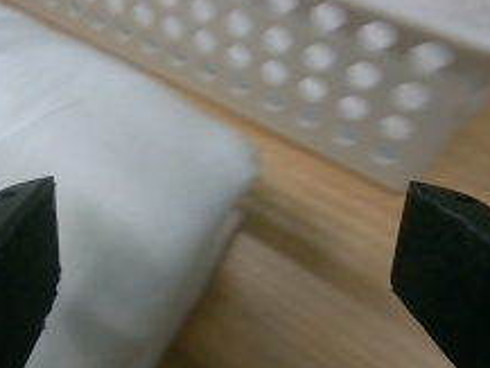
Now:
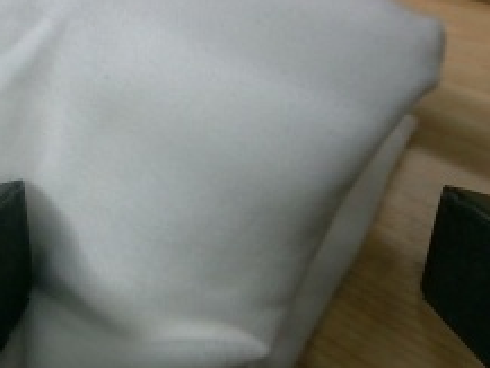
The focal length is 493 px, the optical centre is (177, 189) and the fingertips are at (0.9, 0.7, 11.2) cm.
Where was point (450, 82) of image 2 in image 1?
[267, 190]
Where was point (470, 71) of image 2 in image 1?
[279, 185]
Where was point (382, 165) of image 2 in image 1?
[221, 238]
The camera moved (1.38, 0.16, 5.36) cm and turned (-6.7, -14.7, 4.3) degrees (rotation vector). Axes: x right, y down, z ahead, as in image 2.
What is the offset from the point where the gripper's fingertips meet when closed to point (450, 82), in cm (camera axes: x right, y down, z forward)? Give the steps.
In image 1: (267, 190)
Lens distortion: small
With the camera's turn undone = (267, 190) rotated by (6.7, 14.7, -4.3) degrees = (406, 117)
Disparity in x = 406 − 450 = -44 px
Pixels from centre = 406 − 177 = 229 px
Depth = (focal length × move right − pixels from centre × move ahead) ÷ disparity = (493 × 1.38 − 229 × 5.36) ÷ (-44) = (680.34 − 1227.44) ÷ (-44) = -547.1 ÷ (-44) = 12.4 cm
Right of the camera = (x − centre x) × depth ÷ focal length = (450 − 177) × 12.4 ÷ 493 = 6.9 cm
Down from the camera = (y − centre y) × depth ÷ focal length = (82 − 189) × 12.4 ÷ 493 = -2.7 cm
Offset = (right, down, depth) − fingertips = (6.9, -2.7, 12.4) − (0.9, 0.7, 11.2) = (6.0, -3.4, 1.2) cm
Between the fingers? no
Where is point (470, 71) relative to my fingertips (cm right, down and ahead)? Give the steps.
In image 1: (279, 185)
Lens distortion: small
With the camera's turn undone = (279, 185) rotated by (6.7, 14.7, -4.3) degrees = (420, 110)
Disparity in x = 420 − 470 = -50 px
Pixels from centre = 420 − 177 = 243 px
Depth = (focal length × move right − pixels from centre × move ahead) ÷ disparity = (493 × 1.38 − 243 × 5.36) ÷ (-50) = (680.34 − 1302.48) ÷ (-50) = -622.14 ÷ (-50) = 12.4 cm
Right of the camera = (x − centre x) × depth ÷ focal length = (470 − 177) × 12.4 ÷ 493 = 7.4 cm
Down from the camera = (y − centre y) × depth ÷ focal length = (71 − 189) × 12.4 ÷ 493 = -3.0 cm
Offset = (right, down, depth) − fingertips = (7.4, -3.0, 12.4) − (0.9, 0.7, 11.2) = (6.5, -3.7, 1.2) cm
Between the fingers? no
